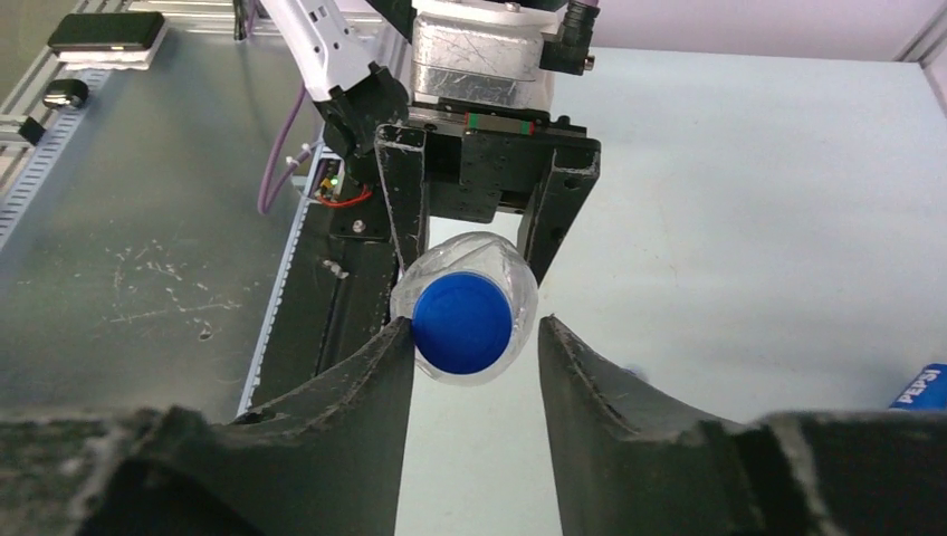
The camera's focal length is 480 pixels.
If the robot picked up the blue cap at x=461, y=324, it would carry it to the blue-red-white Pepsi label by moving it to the right in the frame.
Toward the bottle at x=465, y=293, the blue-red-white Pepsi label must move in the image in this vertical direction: up.
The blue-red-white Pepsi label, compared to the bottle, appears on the right side in the image.
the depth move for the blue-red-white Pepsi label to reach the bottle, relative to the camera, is closer
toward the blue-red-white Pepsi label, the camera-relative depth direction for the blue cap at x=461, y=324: farther
